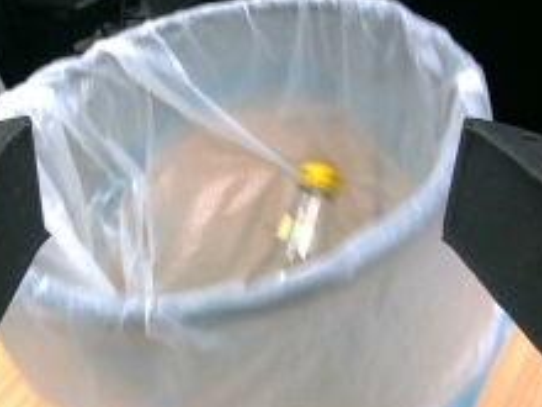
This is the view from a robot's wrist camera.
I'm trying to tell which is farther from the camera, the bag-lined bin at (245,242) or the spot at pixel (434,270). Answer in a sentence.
The bag-lined bin at (245,242) is further away.

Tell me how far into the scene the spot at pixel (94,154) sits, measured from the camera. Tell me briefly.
Looks like 0.326 meters.

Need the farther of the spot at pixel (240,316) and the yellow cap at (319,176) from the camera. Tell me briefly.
Farther: the yellow cap at (319,176)

